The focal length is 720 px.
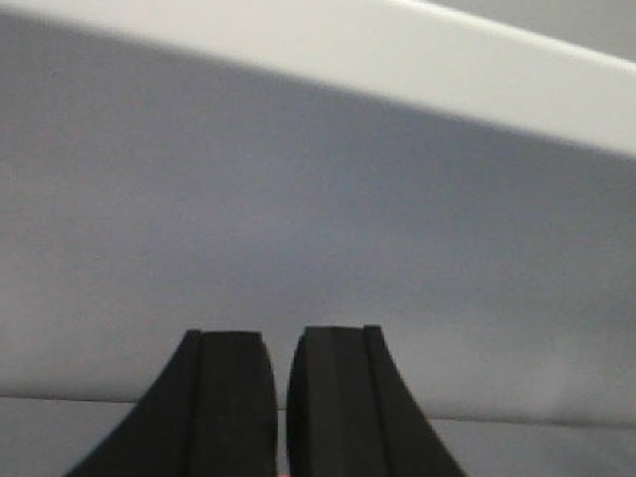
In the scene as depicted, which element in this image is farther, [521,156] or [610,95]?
[521,156]

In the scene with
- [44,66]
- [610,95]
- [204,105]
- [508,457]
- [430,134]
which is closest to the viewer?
[610,95]

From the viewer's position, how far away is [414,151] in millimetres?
539

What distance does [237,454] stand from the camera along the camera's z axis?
83 millimetres

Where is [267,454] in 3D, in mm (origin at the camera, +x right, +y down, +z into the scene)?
(-6, 25, 84)

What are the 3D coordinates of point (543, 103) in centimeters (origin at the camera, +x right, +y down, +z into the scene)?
(4.2, -2.5, 13.5)

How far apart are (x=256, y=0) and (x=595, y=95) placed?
69 mm

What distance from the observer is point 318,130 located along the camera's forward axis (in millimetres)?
505

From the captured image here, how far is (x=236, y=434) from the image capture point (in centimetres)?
8.6

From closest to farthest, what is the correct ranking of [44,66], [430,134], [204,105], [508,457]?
[44,66] → [204,105] → [430,134] → [508,457]

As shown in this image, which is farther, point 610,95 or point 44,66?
point 44,66

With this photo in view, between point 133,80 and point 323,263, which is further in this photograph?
point 323,263

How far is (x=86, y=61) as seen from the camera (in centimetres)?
43.4

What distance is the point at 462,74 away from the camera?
0.127 meters

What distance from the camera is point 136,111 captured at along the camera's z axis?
45.4cm

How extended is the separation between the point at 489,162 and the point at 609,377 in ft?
0.862

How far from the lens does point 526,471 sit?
0.574m

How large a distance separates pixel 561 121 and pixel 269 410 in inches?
3.26

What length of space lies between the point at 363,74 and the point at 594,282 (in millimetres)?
578

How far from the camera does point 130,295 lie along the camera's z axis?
0.494 m

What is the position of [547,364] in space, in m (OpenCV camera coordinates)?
(0.202, 0.111, 0.659)

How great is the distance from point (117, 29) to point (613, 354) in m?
0.657

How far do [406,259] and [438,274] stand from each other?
34 millimetres
